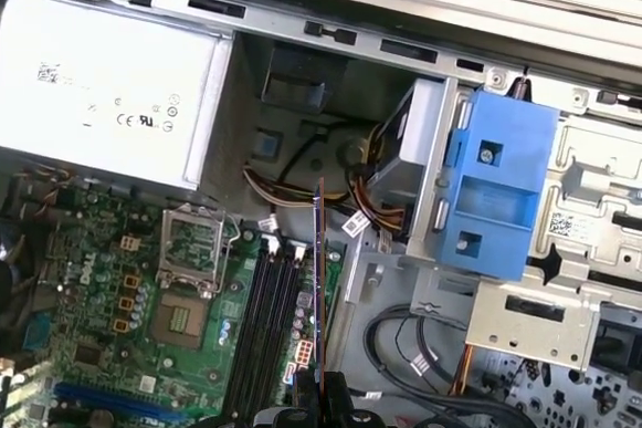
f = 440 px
Query: To get the blue drive bracket out of the picture by the shortest sideways route, do I slide it left or right?
Result: right
Query: Suppose a robot must pull the blue drive bracket, not push it, so it lines up with the image centre. Which side of the blue drive bracket should the gripper hold, right or left?
Result: left
